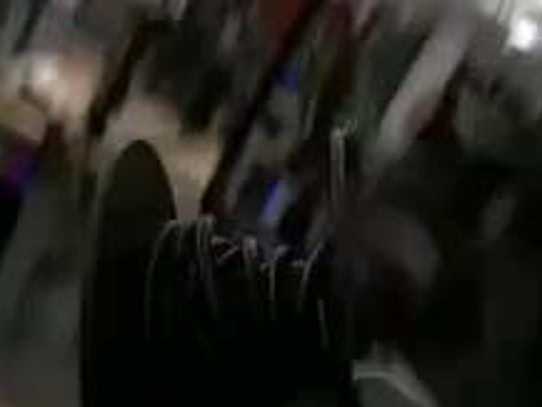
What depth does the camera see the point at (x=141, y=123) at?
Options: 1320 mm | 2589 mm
2589 mm
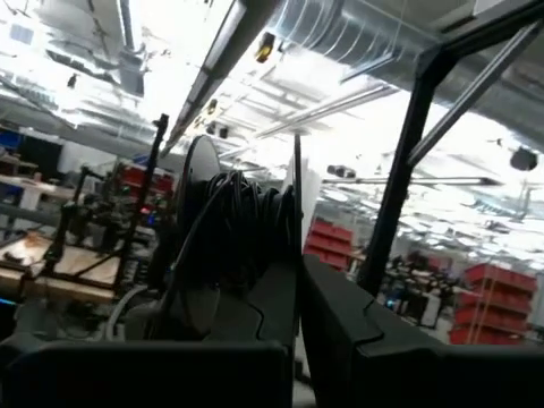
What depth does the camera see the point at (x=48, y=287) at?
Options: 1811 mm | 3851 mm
1811 mm
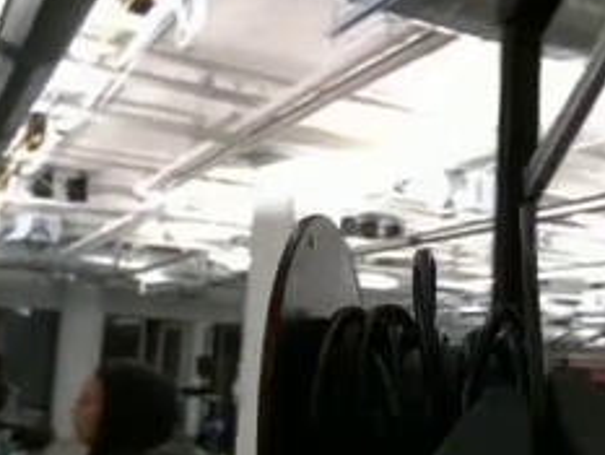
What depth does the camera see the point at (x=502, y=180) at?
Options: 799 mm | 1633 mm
799 mm
